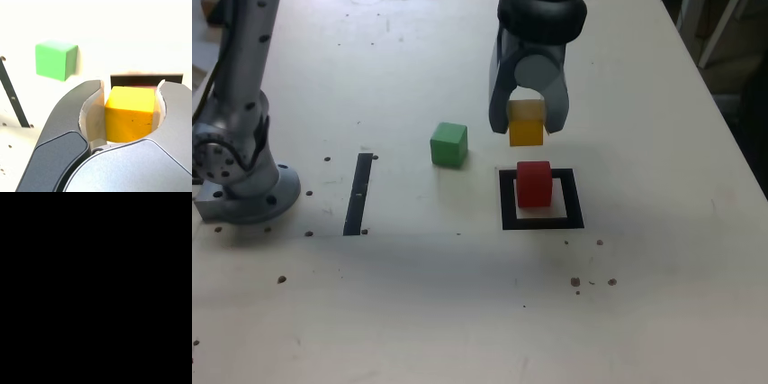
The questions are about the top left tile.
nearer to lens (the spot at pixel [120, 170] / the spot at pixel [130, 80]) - the spot at pixel [120, 170]
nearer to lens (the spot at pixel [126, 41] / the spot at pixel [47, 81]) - the spot at pixel [126, 41]
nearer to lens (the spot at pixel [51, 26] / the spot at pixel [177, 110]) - the spot at pixel [177, 110]
